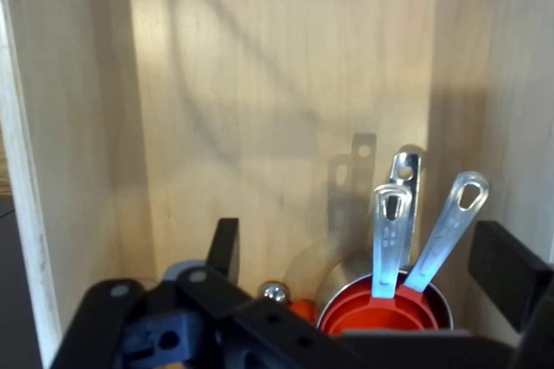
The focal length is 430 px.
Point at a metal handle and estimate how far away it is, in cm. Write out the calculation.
Location: (456, 217)
Edges: (419, 291), (478, 173)
Apparent size = √((478 - 419)² + (291 - 173)²) = 132 px
True size ≈ 7.7 cm
Distance from the camera = focal length × true size / apparent size = 430 × 7.7 / 132 = 25.1 cm
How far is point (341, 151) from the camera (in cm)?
28.3
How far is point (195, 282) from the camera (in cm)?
11.1
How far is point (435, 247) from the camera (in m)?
0.250
